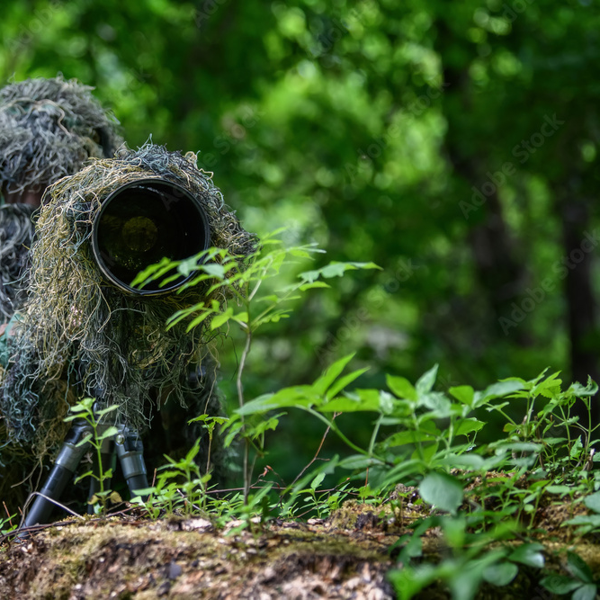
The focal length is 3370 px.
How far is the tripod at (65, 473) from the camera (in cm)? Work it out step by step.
Opposite edges: (21, 526), (148, 482)
True span ≈ 20.7 cm
Apparent span = sqrt((148 - 21)^2 + (526 - 482)^2) = 134 px
Depth = focal length * true span / apparent span = 3370 * 20.7 / 134 = 520.6 cm
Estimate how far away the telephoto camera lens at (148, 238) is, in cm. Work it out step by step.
Opposite edges: (91, 236), (210, 236)
True span ≈ 17.8 cm
Apparent span = 210 - 91 = 119 px
Depth = focal length * true span / apparent span = 3370 * 17.8 / 119 = 504.1 cm
